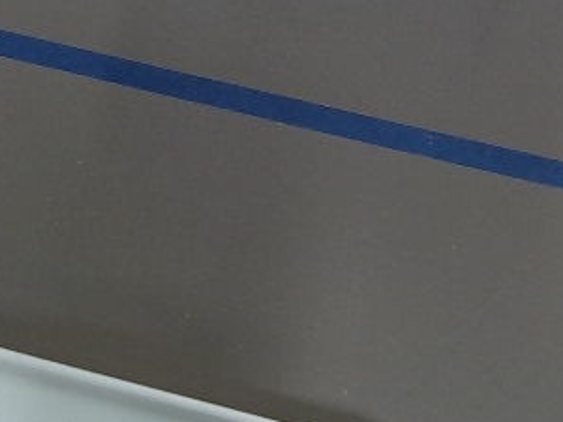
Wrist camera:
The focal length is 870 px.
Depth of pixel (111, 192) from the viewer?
32.8 cm
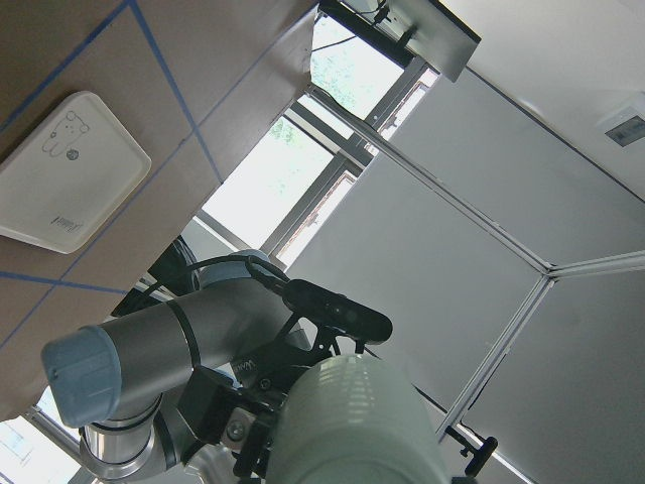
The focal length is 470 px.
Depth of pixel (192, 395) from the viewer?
23.3 cm
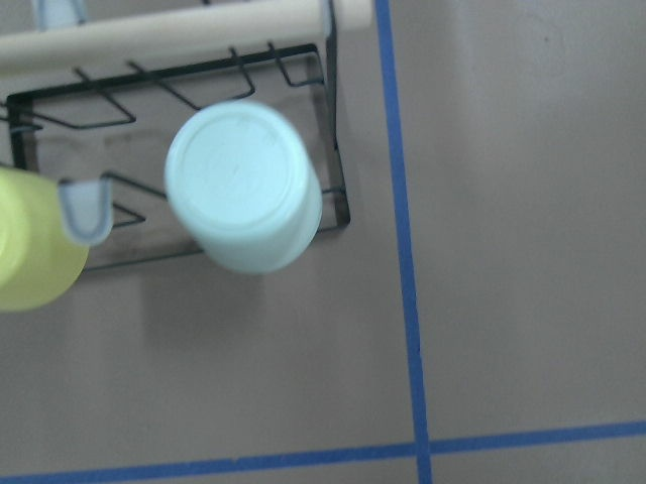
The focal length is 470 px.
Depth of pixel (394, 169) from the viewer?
34.2 cm
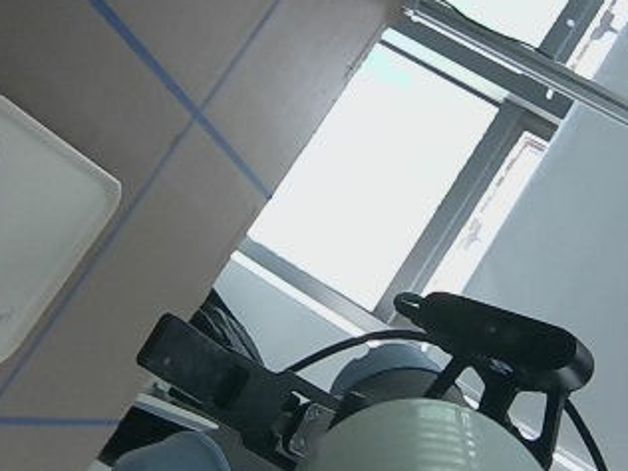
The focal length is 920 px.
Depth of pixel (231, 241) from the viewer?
136.0 cm
